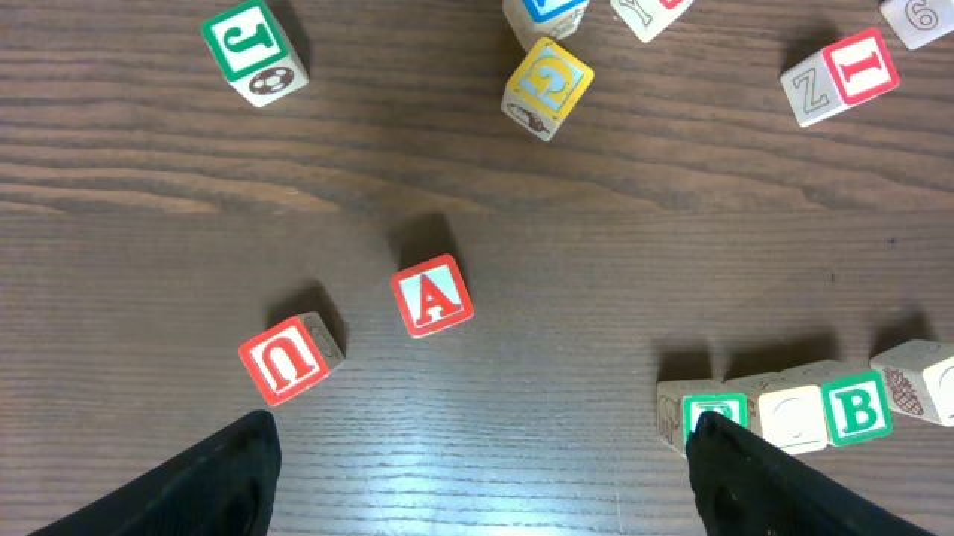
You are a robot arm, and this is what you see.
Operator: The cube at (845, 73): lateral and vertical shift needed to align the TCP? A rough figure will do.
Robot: right by 7 inches, then up by 2 inches
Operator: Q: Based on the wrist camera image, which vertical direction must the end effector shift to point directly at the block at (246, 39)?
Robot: up
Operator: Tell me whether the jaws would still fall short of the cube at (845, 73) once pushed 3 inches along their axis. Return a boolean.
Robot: true
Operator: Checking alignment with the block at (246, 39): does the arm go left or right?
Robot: left
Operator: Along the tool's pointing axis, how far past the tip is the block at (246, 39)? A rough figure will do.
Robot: approx. 6 inches
